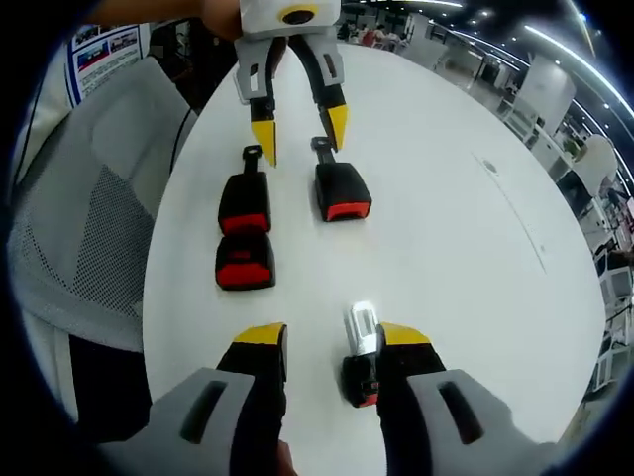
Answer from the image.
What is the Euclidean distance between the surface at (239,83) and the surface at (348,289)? I get 8.5 in.
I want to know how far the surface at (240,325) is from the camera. Around 6.6 in.
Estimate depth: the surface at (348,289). Depth: 7.8 in.
